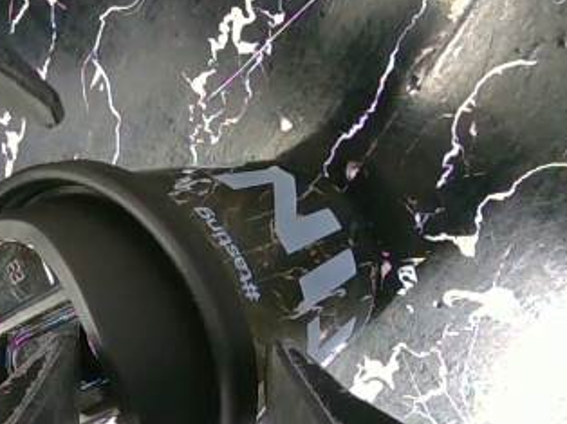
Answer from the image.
The spot at (232, 87) and the spot at (405, 55): distance? Use cm. Return JSON.
Answer: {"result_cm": 6.1}
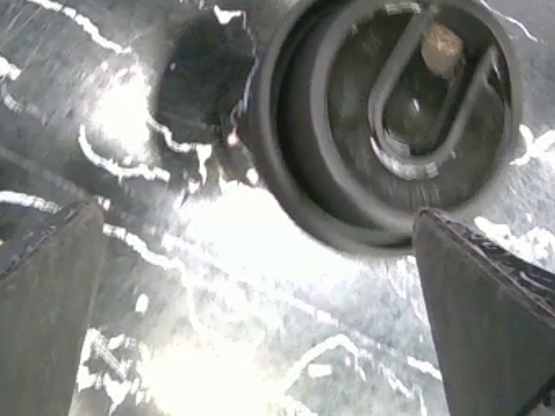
The spot at (92, 130) and the spot at (369, 392): distance? Use cm. Return JSON.
Answer: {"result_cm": 17.7}
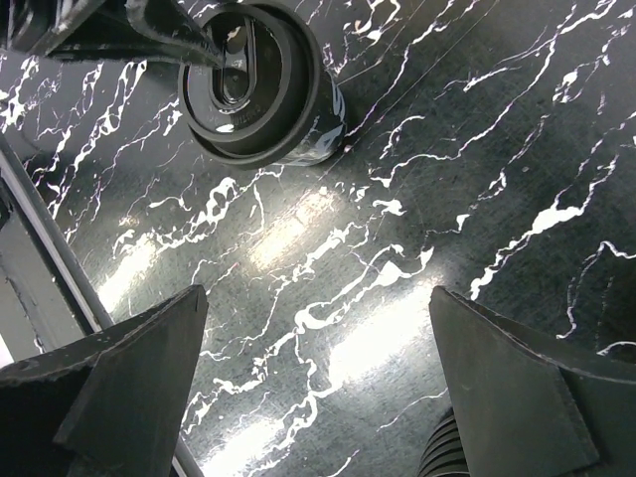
The spot at (149, 177) and the spot at (355, 264): distance? Use cm. Return JSON.
Answer: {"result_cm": 22.0}
